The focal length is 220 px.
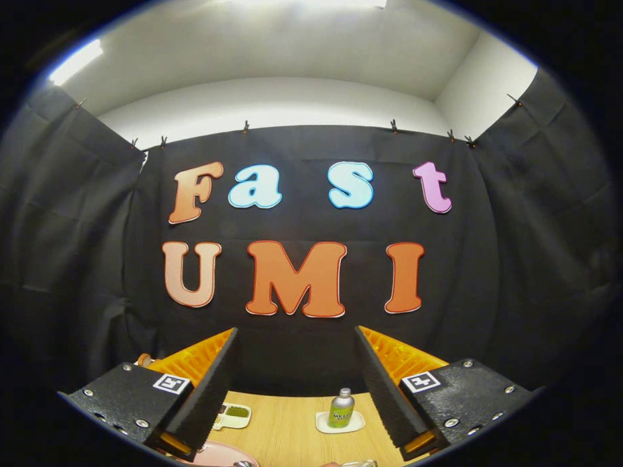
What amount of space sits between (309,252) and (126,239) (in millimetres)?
905

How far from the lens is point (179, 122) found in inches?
42.42

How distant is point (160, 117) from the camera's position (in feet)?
3.617

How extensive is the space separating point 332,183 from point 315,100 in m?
0.848

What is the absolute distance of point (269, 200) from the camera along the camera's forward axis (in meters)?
0.814

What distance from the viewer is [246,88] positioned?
47.07 inches

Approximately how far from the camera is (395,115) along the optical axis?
1.212 metres

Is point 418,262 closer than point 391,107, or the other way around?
point 418,262

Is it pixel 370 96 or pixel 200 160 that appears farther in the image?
pixel 370 96

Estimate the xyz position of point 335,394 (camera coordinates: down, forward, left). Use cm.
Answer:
(71.0, 62.3, -10.5)

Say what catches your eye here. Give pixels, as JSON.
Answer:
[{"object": "pink plate", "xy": [219, 453]}, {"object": "small bottle", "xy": [340, 408]}, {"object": "little tray", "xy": [233, 414]}, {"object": "wooden table", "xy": [286, 429]}]

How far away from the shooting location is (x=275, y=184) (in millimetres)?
837

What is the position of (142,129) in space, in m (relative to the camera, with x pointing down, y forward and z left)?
(-0.901, 1.070, 1.213)

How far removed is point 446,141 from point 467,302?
928mm

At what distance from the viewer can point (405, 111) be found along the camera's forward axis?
124.9 cm

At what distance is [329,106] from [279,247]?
3.614 feet

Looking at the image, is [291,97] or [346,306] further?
[291,97]

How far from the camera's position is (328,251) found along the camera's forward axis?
75.2 centimetres
